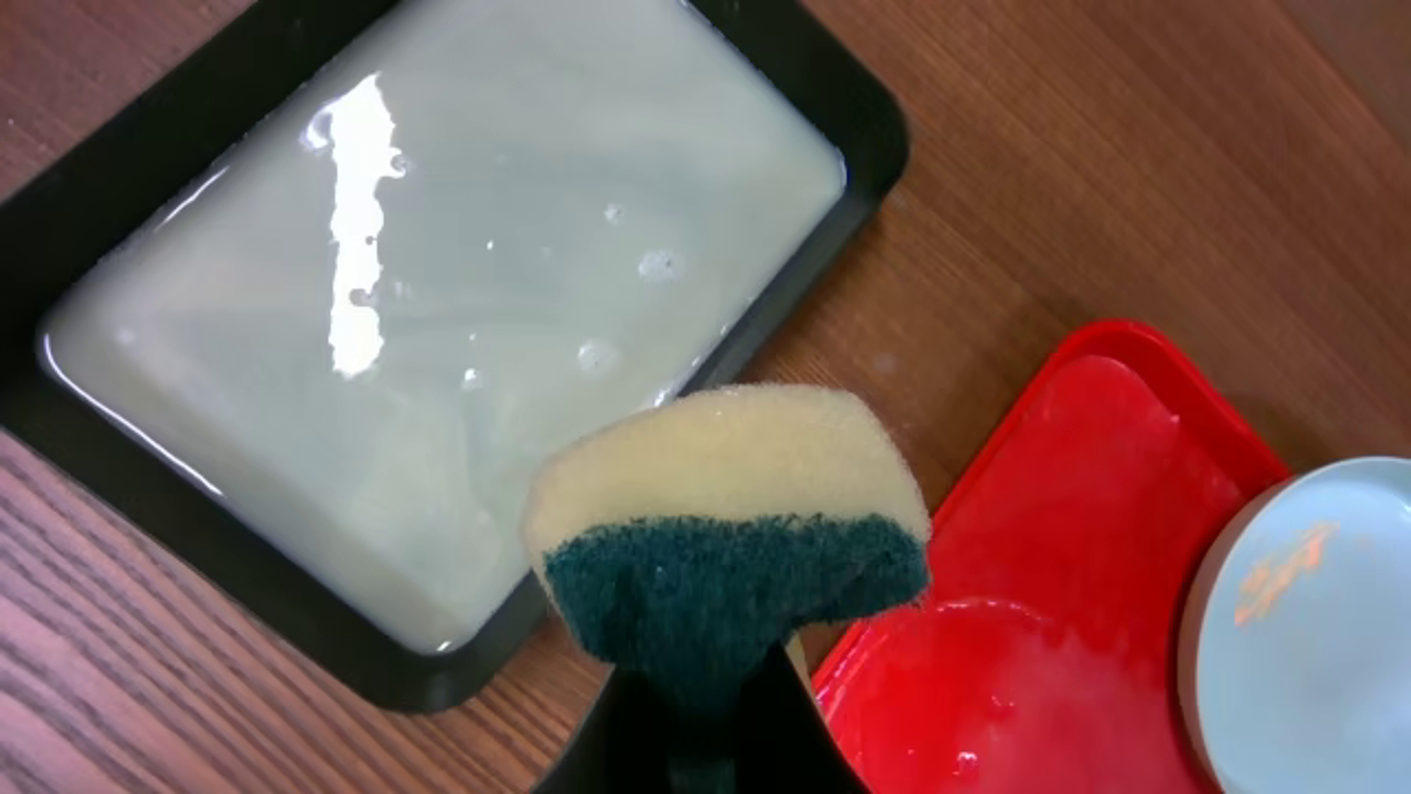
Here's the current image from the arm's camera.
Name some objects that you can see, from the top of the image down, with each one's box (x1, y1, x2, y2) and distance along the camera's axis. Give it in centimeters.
black rectangular tray: [0, 0, 908, 712]; 20.8 cm
red plastic tray: [814, 322, 1290, 794]; 30.4 cm
white bowl: [1177, 459, 1411, 794]; 33.4 cm

